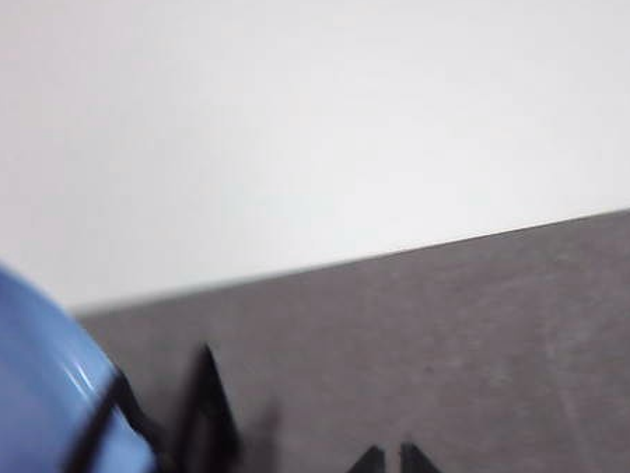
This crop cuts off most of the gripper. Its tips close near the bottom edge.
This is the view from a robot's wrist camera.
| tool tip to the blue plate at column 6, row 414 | 31 centimeters |
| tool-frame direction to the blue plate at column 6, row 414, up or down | down |
